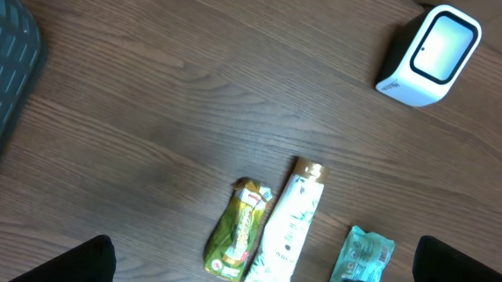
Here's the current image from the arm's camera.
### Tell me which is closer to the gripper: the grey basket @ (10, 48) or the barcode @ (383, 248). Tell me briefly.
The nearer one: the grey basket.

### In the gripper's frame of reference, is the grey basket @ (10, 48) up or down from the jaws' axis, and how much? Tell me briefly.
Move the gripper 0.038 m up.

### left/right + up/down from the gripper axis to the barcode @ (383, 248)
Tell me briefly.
Move the gripper 0.198 m right and 0.265 m down.

